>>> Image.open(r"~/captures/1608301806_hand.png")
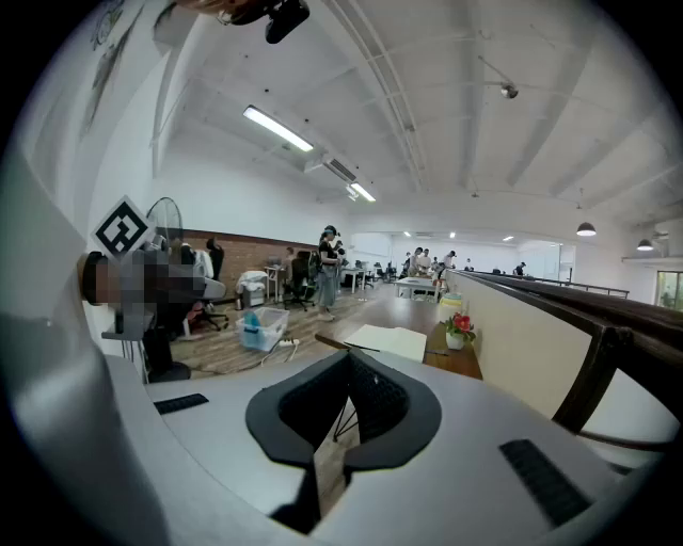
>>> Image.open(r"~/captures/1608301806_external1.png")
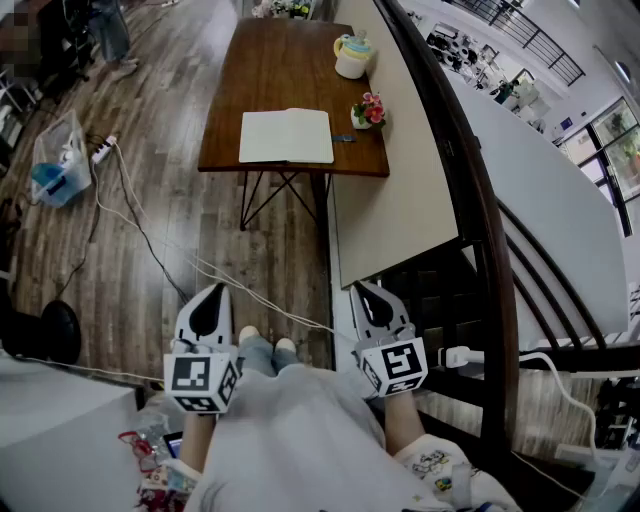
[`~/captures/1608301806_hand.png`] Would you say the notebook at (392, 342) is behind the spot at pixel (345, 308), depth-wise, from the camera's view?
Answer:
nope
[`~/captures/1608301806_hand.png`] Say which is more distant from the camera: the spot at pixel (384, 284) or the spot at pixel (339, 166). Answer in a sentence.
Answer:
For the spot at pixel (384, 284) versus the spot at pixel (339, 166), the deeper object is the spot at pixel (384, 284).
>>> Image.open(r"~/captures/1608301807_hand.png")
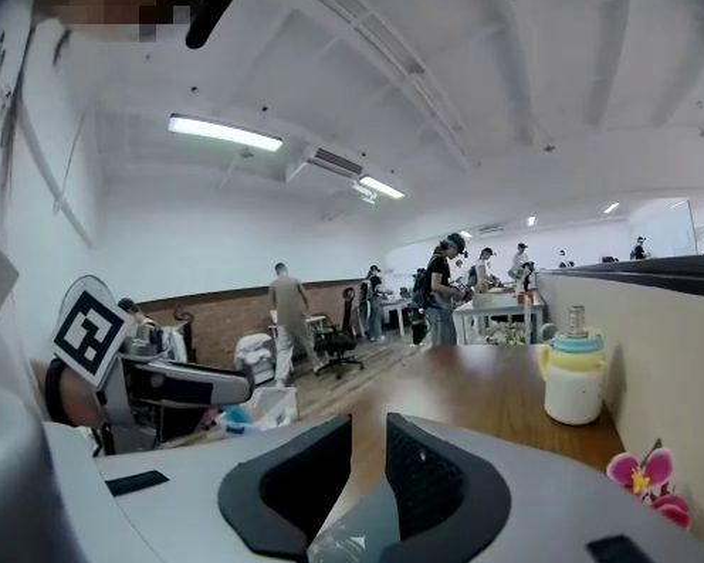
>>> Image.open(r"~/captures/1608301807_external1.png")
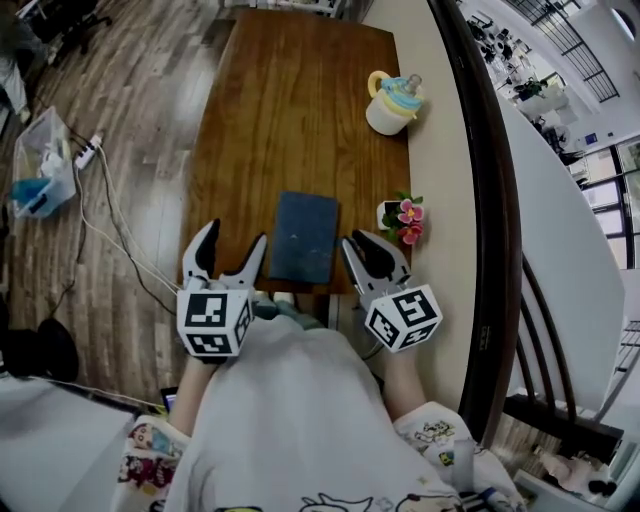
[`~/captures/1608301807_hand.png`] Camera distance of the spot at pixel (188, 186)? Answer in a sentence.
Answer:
Seen from the camera, the spot at pixel (188, 186) lies at a depth of 9.2 ft.
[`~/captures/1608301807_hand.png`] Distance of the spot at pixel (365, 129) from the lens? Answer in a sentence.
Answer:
Relative to the camera, the spot at pixel (365, 129) sits at a depth of 9.7 ft.
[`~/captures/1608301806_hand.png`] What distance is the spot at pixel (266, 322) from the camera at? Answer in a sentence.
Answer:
Seen from the camera, the spot at pixel (266, 322) lies at a depth of 6.4 ft.
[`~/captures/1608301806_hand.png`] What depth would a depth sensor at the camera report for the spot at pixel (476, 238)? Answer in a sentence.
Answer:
From where the picture was taken, the spot at pixel (476, 238) is about 14.1 ft away.
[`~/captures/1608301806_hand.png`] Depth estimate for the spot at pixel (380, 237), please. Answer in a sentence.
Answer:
The spot at pixel (380, 237) is at a depth of 19.5 ft.
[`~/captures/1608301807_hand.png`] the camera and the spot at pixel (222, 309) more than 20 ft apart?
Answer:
nope
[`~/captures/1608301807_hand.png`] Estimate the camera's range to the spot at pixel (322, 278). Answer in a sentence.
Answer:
The camera sees the spot at pixel (322, 278) at a depth of 14.1 ft.
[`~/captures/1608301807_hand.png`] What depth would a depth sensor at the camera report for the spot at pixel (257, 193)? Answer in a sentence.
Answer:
From the lens, the spot at pixel (257, 193) is about 11.8 ft away.
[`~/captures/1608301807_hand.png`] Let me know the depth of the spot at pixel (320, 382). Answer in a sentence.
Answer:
The camera sees the spot at pixel (320, 382) at a depth of 8.3 ft.
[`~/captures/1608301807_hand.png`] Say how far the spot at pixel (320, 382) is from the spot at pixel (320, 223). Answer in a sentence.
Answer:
The estimated distance from the spot at pixel (320, 223) to the spot at pixel (320, 382) is 10.4 ft.
